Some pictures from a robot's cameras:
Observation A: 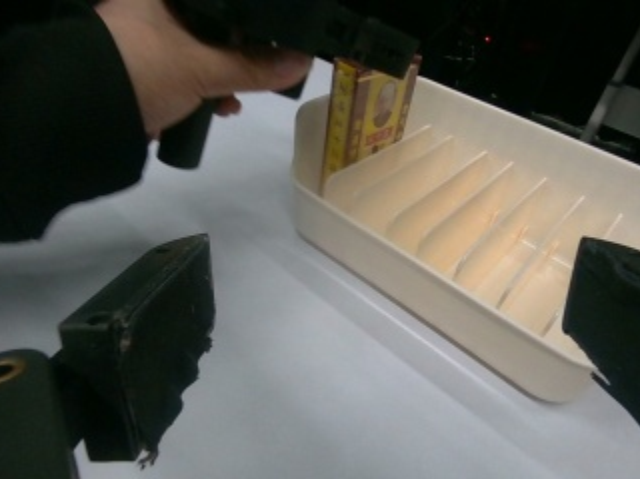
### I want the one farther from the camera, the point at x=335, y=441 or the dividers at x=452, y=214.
The dividers at x=452, y=214 is further.

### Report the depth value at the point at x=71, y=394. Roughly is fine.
That's 6 centimetres.

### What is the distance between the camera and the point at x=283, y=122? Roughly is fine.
The depth is 46 centimetres.

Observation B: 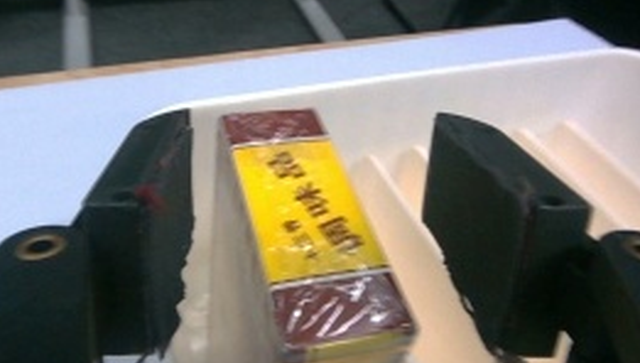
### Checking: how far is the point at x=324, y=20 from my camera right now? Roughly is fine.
Close to 169 centimetres.

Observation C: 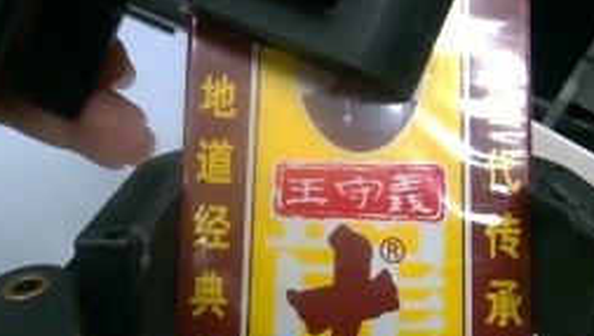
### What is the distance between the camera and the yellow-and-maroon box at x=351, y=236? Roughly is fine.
That's 7 centimetres.

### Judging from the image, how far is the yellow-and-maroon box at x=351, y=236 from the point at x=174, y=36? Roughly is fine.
~48 centimetres

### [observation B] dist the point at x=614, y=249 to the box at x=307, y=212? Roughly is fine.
It's about 5 centimetres.

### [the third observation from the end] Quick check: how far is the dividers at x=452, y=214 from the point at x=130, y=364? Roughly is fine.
Estimated: 23 centimetres.

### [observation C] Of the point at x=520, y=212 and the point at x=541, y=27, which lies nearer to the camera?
It looks like the point at x=520, y=212 is nearer.

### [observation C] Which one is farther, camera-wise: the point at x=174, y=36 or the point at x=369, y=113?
I'd go with the point at x=174, y=36.

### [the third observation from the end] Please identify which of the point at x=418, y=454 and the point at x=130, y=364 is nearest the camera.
The closer one is the point at x=130, y=364.

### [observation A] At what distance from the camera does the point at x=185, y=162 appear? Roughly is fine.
About 26 centimetres.

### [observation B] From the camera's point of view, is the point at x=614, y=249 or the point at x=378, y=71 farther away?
It's the point at x=378, y=71.

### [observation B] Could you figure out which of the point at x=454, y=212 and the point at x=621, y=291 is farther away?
The point at x=454, y=212, I'd say.

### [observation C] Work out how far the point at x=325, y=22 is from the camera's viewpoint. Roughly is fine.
I'd say 8 centimetres.

